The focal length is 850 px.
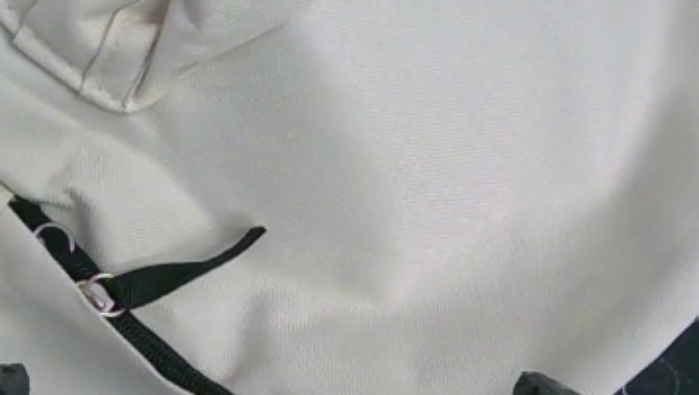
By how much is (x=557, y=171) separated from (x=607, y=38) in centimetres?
4.9

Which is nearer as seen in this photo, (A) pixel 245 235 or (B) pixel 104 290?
(B) pixel 104 290

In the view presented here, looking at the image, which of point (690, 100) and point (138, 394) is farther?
point (690, 100)

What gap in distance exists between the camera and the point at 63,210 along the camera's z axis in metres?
0.23

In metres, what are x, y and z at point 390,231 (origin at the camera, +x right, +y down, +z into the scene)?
(0.012, 0.011, 0.257)

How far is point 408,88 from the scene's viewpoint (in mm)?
250

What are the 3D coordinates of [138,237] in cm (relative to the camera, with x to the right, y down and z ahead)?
(-6.0, 1.1, 23.4)

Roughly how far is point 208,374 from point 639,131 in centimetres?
16.7

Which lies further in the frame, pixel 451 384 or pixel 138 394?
pixel 451 384

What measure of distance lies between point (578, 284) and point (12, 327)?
0.17m

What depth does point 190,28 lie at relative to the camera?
214mm

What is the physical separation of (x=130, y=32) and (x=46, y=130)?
0.04 m

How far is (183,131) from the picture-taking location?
0.774 feet

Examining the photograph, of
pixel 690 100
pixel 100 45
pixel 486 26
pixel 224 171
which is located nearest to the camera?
pixel 100 45

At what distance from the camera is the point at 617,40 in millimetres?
297

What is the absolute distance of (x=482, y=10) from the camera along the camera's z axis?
26.2cm

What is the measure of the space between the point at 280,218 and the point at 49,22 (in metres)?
0.08

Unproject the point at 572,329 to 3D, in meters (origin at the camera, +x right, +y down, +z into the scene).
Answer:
(0.067, 0.040, 0.260)

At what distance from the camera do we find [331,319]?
25.4cm

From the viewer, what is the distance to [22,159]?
0.726 feet

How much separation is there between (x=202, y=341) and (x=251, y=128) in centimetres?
6.2

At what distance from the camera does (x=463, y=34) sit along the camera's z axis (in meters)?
0.26

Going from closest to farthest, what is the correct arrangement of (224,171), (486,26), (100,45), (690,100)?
(100,45)
(224,171)
(486,26)
(690,100)
